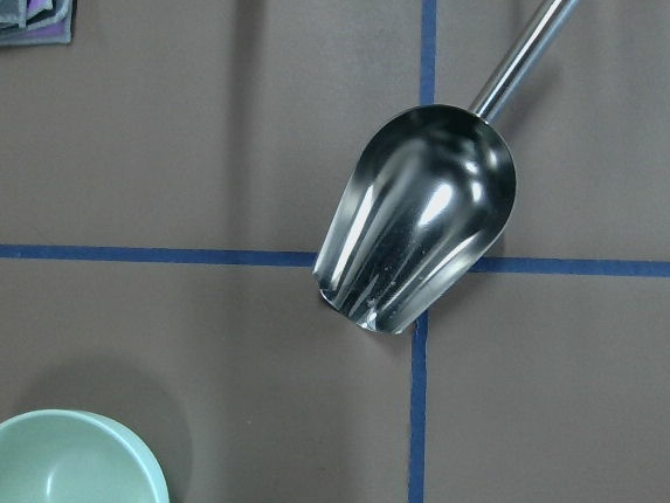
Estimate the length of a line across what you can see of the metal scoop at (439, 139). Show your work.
True size ≈ 7.9 cm
Edge pixels: (395, 118), (515, 175)
Apparent size = sqrt((515 - 395)^2 + (175 - 118)^2) = 133 px
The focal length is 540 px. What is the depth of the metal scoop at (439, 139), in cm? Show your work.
Depth = focal length * true size / apparent size = 540 * 7.9 / 133 = 32.1 cm
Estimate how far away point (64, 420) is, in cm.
34.1
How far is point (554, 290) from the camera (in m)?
0.354
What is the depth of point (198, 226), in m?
0.382
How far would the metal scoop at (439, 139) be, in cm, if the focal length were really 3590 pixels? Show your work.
Depth = focal length * true size / apparent size = 3590 * 7.9 / 133 = 213.2 cm
